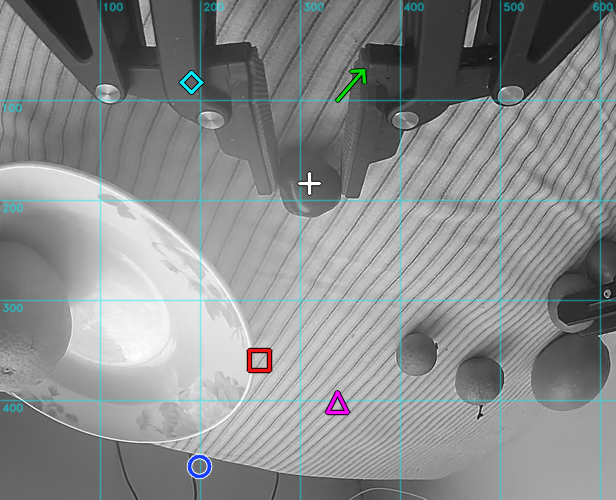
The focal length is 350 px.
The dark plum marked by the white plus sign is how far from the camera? 114 mm
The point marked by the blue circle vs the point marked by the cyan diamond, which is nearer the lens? The point marked by the cyan diamond
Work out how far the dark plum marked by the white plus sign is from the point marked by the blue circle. 420 mm
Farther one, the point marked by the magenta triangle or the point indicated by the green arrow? The point marked by the magenta triangle
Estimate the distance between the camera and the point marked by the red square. 191 mm
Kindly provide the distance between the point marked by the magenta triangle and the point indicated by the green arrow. 215 mm
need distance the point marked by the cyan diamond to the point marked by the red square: 161 mm
